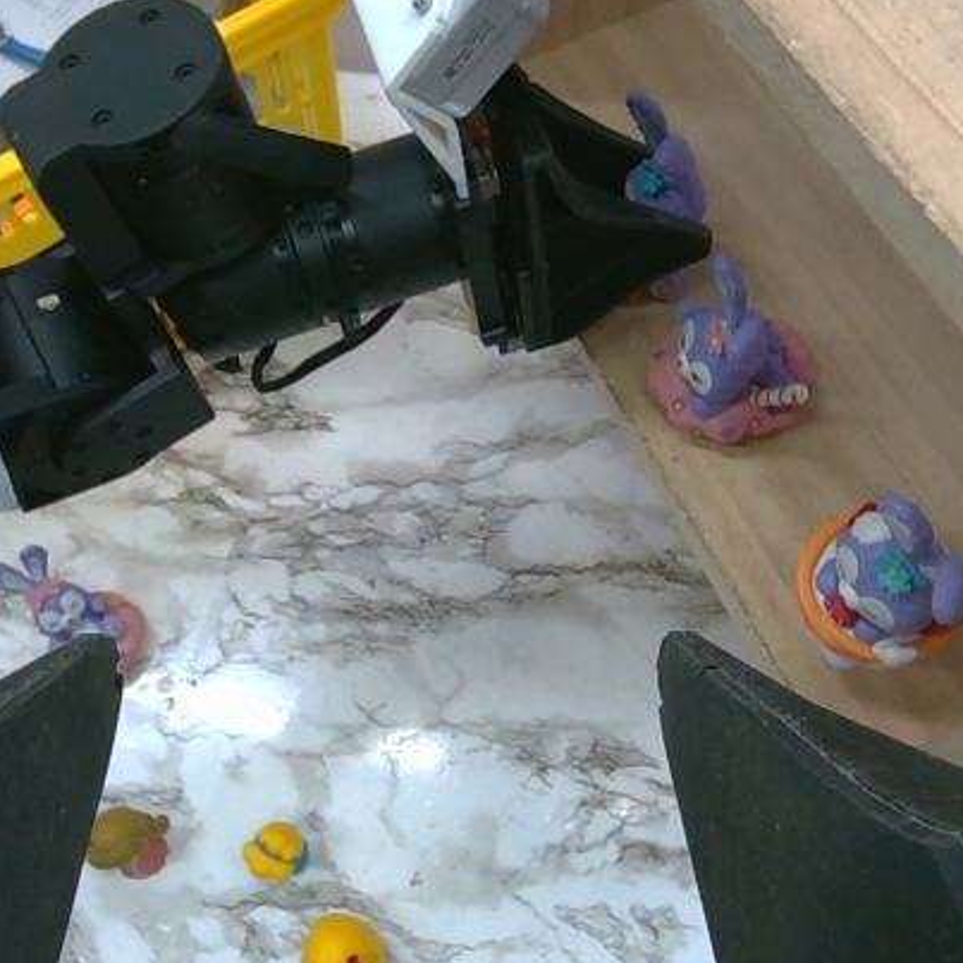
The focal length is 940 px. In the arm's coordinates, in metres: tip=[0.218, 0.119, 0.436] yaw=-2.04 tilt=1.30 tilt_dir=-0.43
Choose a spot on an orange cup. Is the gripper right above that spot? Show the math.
Orange cup: at (880, 579)
Going straight down, the gripper lands at: (515, 874)
Offset right in the picture ≈ 0.127 m
Offset up in the picture ≈ 0.058 m
Picture right, in the arm's axes = (cos(yaw), sin(yaw)) = (cos(-2.04), sin(-2.04)) = (-0.452, -0.892)
Picture up, in the arm's axes = (-sin(yaw), cos(yaw)) = (0.892, -0.452)
Move = offset right × picture right + offset up × picture up = 0.127 × (-0.452, -0.892) + 0.058 × (0.892, -0.452) = (-0.006, -0.140) m
Goal = tip + move = (0.218, 0.119) + (-0.006, -0.140) = (0.212, -0.021) m
Distance to move = √((-0.006)² + (-0.140)²) = 0.140 m
Lined up (within 0.02 m)? 0.140 ≥ 0.02, so no
